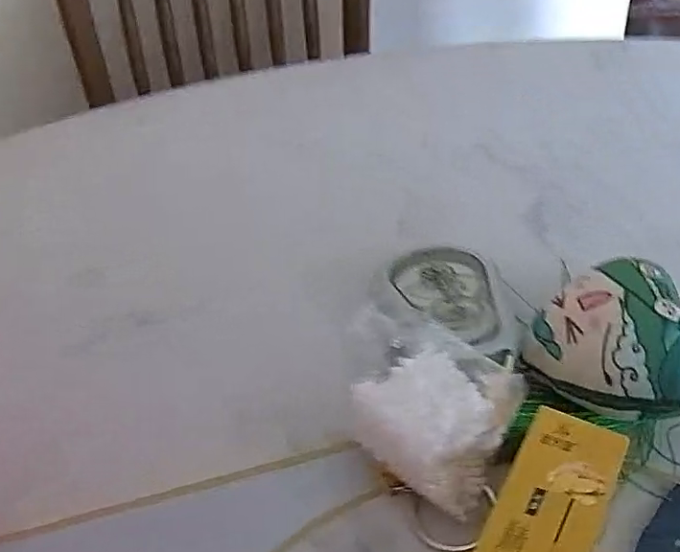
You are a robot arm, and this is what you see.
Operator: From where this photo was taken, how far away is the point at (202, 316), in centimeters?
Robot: Its depth is about 31.0 cm.
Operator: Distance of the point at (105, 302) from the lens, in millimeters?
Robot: Roughly 325 mm from the viewpoint.
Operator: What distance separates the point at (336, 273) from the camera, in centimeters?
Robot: It's about 32.0 cm away.
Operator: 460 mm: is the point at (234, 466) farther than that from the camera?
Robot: no
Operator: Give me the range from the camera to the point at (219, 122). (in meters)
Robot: It's roughly 0.430 m from the lens.
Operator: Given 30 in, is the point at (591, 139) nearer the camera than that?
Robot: yes
